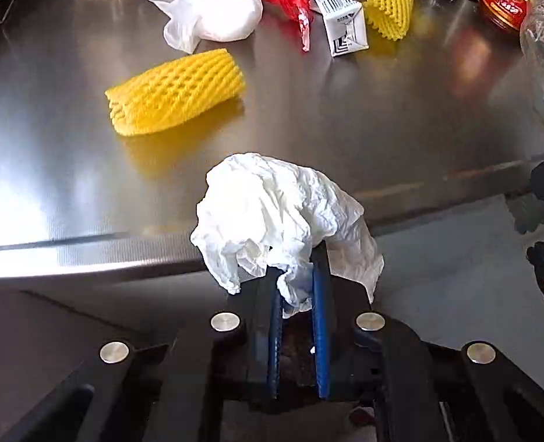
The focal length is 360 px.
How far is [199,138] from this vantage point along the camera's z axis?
227 millimetres

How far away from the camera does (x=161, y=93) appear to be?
205 mm

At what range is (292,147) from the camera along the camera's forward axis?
230 millimetres

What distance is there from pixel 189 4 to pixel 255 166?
20.2 centimetres

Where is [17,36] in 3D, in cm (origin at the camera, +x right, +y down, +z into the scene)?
(-26.5, -17.0, 25.8)

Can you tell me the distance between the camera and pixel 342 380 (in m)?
0.067

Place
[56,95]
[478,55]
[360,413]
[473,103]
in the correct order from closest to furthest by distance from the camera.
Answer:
[56,95], [473,103], [478,55], [360,413]

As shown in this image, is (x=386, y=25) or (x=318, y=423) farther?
(x=318, y=423)

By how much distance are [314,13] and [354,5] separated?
83 millimetres

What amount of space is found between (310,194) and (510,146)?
0.242 metres

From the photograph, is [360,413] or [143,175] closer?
[143,175]

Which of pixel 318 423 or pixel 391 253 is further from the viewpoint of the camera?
pixel 318 423

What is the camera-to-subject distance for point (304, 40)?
26.3 centimetres

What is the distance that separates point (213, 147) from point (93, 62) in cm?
13.8

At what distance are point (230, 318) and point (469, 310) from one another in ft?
3.736

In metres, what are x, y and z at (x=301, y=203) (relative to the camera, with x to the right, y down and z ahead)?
(0.008, -0.005, 0.102)

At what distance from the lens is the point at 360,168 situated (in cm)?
22.8

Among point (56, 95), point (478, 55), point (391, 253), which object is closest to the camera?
point (56, 95)

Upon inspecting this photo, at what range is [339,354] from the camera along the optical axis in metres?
0.073

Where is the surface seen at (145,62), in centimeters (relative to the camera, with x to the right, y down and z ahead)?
(-10.3, -12.1, 25.1)

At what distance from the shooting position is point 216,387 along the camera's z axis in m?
0.068

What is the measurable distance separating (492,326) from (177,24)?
119.3 cm

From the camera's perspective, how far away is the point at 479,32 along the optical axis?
12.18 inches
